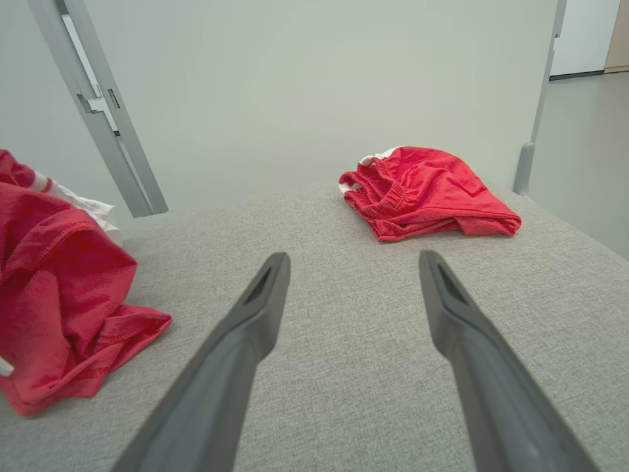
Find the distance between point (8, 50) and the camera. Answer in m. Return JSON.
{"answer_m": 0.561}
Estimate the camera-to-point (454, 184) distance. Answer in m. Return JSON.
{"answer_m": 0.331}
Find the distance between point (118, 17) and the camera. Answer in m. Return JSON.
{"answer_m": 0.568}
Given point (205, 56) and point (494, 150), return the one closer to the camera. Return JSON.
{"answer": "point (205, 56)"}
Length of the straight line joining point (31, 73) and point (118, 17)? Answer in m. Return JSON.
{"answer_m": 0.186}
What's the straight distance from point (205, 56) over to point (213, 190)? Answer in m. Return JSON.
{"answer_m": 0.272}
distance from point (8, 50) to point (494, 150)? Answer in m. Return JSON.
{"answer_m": 1.061}
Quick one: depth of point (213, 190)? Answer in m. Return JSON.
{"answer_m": 0.753}
